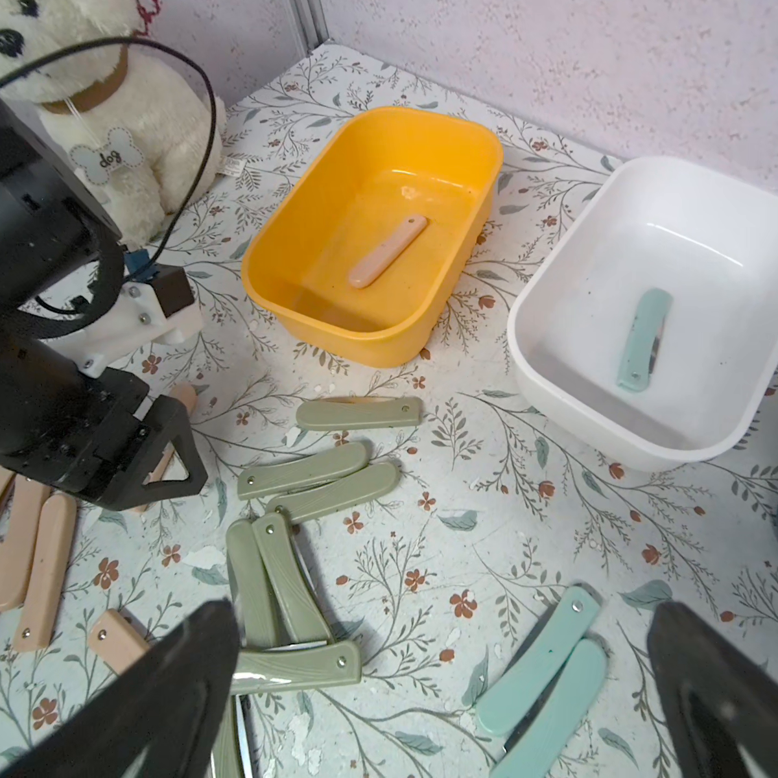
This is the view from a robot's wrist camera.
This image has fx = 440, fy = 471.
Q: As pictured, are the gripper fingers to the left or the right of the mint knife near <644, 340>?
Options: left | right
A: left
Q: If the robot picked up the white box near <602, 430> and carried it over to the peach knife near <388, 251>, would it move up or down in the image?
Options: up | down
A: up
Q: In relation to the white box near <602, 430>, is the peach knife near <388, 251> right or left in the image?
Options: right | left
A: left
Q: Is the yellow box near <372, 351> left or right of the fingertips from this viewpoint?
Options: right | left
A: left
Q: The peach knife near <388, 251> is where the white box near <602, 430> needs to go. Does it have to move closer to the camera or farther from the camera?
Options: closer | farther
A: farther
